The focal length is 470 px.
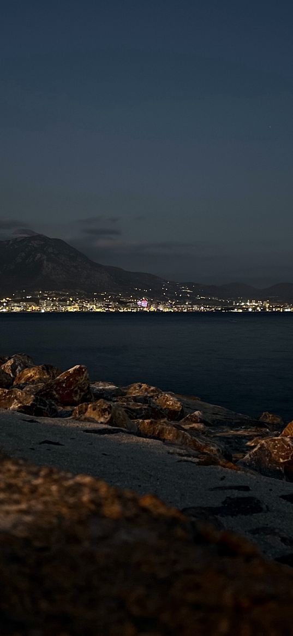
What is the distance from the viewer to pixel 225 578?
121 inches

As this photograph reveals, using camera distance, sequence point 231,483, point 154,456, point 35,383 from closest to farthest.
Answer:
1. point 231,483
2. point 154,456
3. point 35,383

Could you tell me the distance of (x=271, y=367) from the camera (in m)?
48.3

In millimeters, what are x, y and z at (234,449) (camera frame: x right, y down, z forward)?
(2781, 4120, 14789)

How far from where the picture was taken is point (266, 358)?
185 ft

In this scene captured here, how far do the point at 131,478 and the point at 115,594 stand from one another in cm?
431

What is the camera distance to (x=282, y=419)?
23.5 meters

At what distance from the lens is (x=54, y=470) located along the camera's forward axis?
5441mm

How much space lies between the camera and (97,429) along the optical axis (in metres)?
11.8

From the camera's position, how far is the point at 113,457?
867 cm

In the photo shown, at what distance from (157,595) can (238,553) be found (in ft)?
2.92

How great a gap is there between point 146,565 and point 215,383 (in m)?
35.5

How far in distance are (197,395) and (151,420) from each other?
2086 centimetres

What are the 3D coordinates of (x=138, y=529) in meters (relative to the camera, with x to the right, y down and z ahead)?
(-0.06, 1.76, 3.91)

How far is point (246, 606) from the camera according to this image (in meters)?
2.79

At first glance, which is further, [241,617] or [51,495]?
[51,495]

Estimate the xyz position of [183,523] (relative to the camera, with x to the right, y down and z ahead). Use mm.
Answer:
(317, 1783, 4074)

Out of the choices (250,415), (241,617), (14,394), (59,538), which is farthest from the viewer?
(250,415)

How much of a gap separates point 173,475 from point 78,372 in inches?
406

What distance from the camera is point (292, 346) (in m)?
70.2

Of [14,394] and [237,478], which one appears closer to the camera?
[237,478]

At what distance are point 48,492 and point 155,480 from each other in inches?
118

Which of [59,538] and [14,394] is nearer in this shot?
[59,538]
